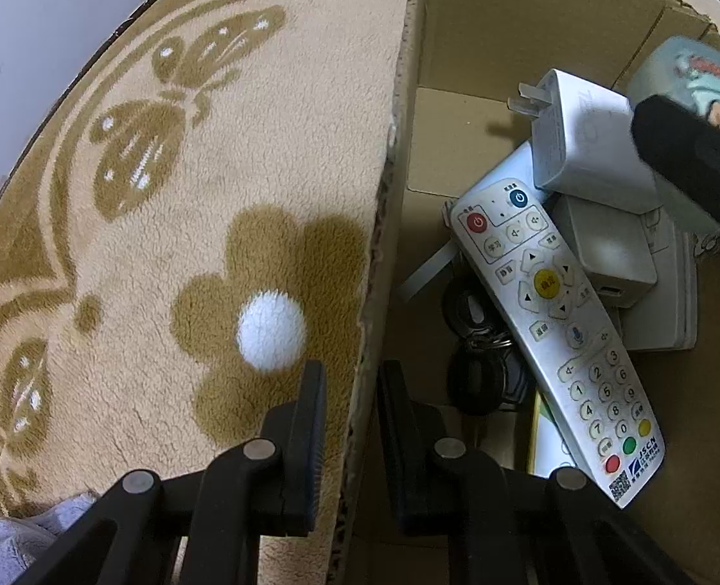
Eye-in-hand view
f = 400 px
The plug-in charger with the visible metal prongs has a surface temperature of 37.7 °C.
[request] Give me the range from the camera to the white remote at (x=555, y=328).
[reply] Estimated at 0.133 m.
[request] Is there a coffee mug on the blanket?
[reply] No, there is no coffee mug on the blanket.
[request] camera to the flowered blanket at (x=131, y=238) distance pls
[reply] Close to 0.203 m.
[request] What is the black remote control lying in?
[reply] The remote is white; it's in a cardboard box.
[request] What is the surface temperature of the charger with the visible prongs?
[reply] Its surface temperature is 37.7 °C.
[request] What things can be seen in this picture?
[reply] There is a cardboard box holding a remote, plug-in chargers, a coiled black cable and other items, beside a fuzzy flowered blanket and a bit of bluish cloth.
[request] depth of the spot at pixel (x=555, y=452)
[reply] It's about 0.140 m away.
